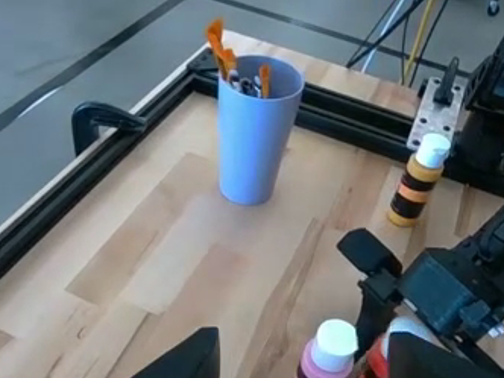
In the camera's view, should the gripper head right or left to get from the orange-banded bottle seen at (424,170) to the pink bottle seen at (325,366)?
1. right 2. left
2
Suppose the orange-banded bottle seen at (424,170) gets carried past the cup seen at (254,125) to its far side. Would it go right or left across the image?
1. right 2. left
2
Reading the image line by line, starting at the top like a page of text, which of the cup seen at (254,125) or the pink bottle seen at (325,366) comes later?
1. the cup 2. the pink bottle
2
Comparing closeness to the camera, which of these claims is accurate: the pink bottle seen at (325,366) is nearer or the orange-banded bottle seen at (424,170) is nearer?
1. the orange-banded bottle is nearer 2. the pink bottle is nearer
2
